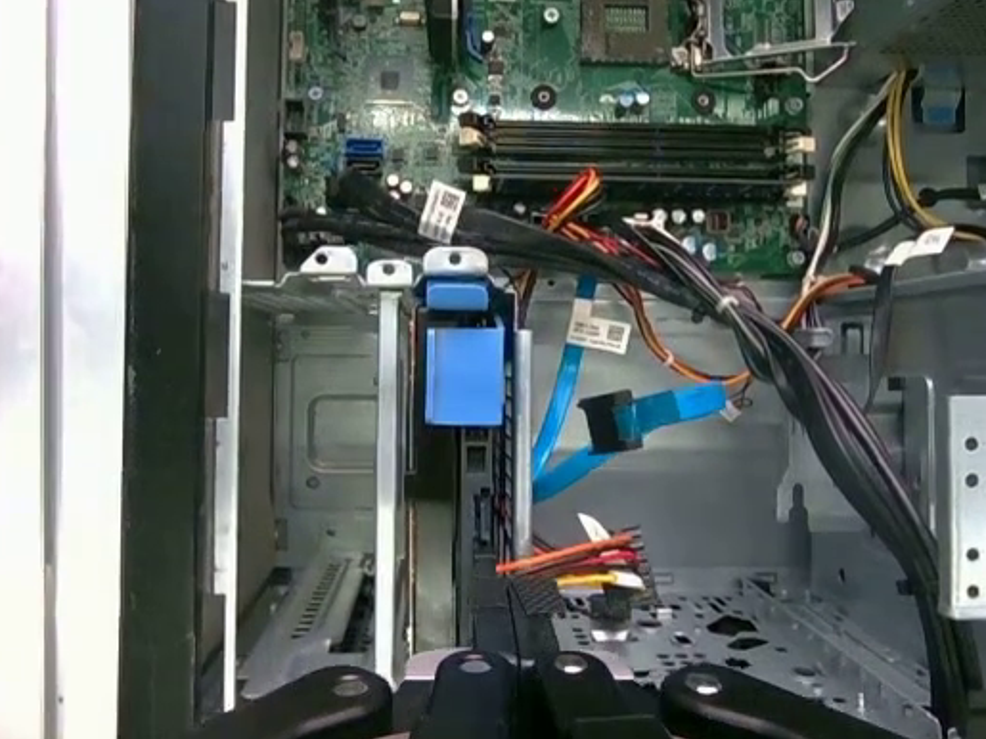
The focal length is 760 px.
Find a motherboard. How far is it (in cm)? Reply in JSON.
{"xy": [514, 22], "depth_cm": 35.4}
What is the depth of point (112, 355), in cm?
36.1
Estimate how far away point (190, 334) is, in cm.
18.8
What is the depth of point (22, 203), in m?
0.361
